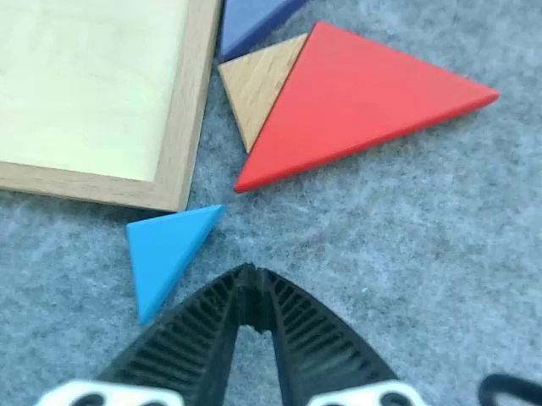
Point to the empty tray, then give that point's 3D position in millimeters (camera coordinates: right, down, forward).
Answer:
(190, 111), at (-32, -32, 135)

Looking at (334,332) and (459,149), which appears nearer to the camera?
(334,332)

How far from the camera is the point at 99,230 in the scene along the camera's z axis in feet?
0.456

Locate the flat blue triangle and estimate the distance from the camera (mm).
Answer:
(165,255), 128 mm

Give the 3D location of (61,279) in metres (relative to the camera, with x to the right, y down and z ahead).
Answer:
(-0.078, 0.027, 0.137)

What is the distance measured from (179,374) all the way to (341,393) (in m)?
0.033

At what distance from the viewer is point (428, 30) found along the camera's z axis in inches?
5.58

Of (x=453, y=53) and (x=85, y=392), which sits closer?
(x=85, y=392)

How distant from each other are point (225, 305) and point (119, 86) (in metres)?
0.093

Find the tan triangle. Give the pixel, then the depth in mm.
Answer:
(258, 89), 133 mm

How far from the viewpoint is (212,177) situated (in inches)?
5.50

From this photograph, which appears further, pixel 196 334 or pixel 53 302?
pixel 53 302

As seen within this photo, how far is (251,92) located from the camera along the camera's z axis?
13.3 centimetres

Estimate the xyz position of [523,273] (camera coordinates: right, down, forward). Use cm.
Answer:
(8.1, 2.3, 12.8)

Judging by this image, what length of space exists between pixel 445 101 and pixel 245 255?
8.6 cm

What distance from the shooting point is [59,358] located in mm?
134

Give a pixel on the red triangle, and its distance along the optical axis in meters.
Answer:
(356,111), 0.128 meters

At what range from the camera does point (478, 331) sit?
4.94 inches

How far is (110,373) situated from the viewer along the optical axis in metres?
0.079

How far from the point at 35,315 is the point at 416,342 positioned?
13.2cm

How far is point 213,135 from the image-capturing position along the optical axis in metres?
0.142
